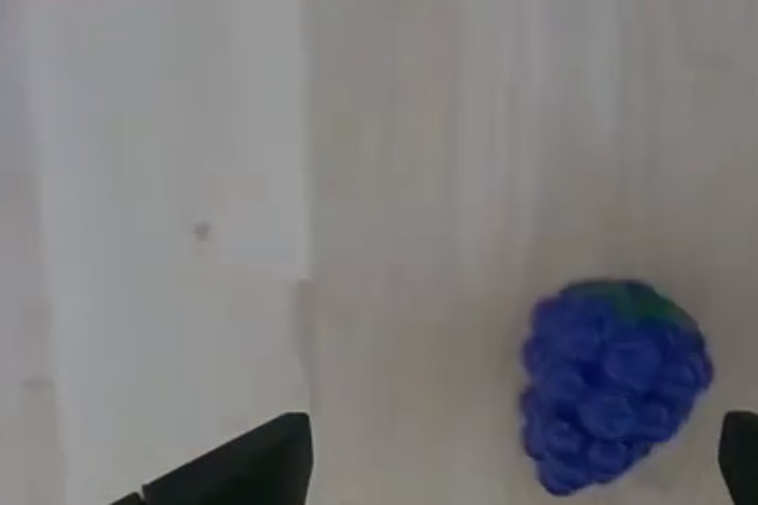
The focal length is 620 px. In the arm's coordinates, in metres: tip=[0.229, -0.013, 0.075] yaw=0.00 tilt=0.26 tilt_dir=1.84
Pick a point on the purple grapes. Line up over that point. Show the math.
Purple grapes: pixel (614, 378)
Where the gripper would land: (520, 385)
Error right in the picture ≈ 0.025 m
Error up in the picture ≈ 0.004 m
Picture right, in the arm's axes = (cos(yaw), sin(yaw)) = (cos(0.00), sin(0.00)) = (1.000, 0.000)
Picture up, in the arm's axes = (-sin(yaw), cos(yaw)) = (0.000, 1.000)
Move = error right × picture right + error up × picture up = 0.025 × (1.000, 0.000) + 0.004 × (0.000, 1.000) = (0.025, 0.004) m
Target = tip + move = (0.229, -0.013) + (0.025, 0.004) = (0.254, -0.009) m
Length of the move = √(0.025² + 0.004²) = 0.025 m
Lined up already (within 0.02 m)? 0.025 ≥ 0.02, so no
